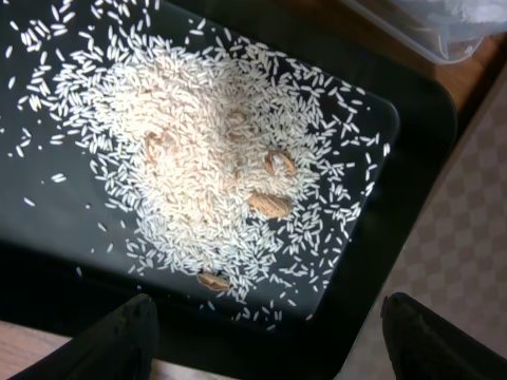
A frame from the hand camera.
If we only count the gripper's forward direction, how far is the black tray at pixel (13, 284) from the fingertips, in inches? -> 2.8 inches in the pointing direction.
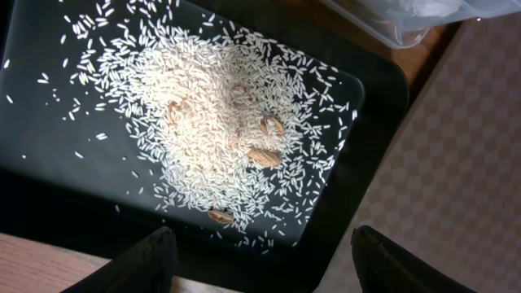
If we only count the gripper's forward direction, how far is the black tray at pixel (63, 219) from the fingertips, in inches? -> 2.7 inches in the pointing direction.
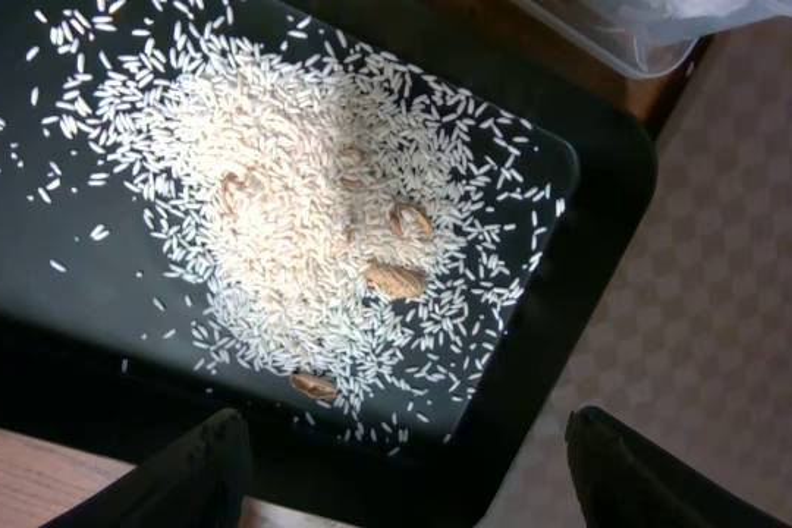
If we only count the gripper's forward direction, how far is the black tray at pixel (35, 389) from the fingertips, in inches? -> 2.7 inches in the pointing direction.
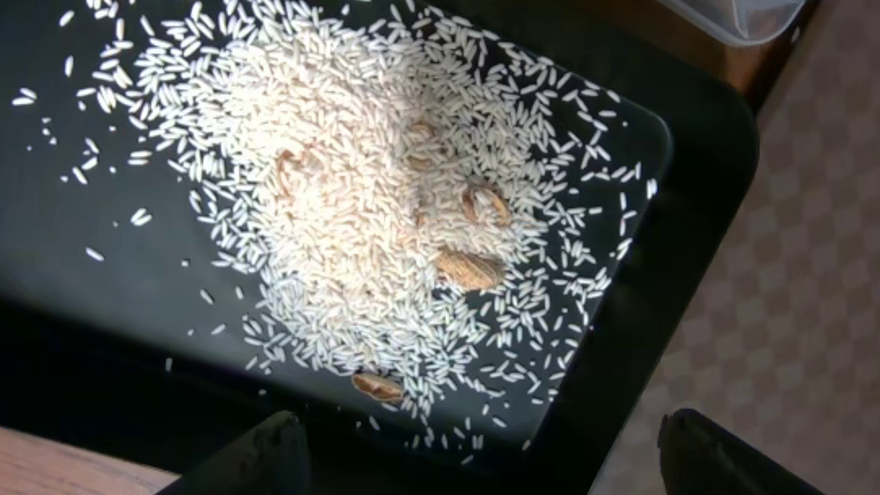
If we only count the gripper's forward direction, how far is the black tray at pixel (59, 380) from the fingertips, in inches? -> 2.8 inches in the pointing direction.
